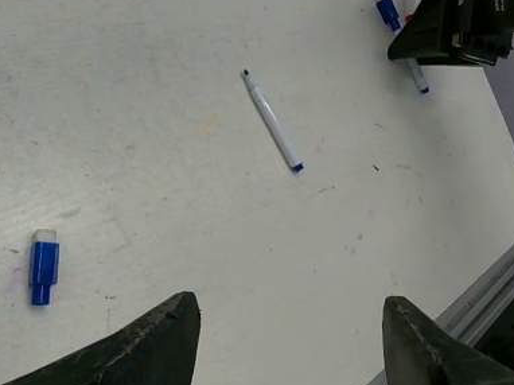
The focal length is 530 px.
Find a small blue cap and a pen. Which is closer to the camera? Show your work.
Small blue cap: pixel (388, 10), depth ≈ 53.1 cm
Pen: pixel (256, 93), depth ≈ 40.6 cm
Compare the depths: 40.6 < 53.1
Closer to the camera: pen
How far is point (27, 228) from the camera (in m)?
0.29
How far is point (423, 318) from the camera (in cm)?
12.3
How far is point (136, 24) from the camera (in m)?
0.36
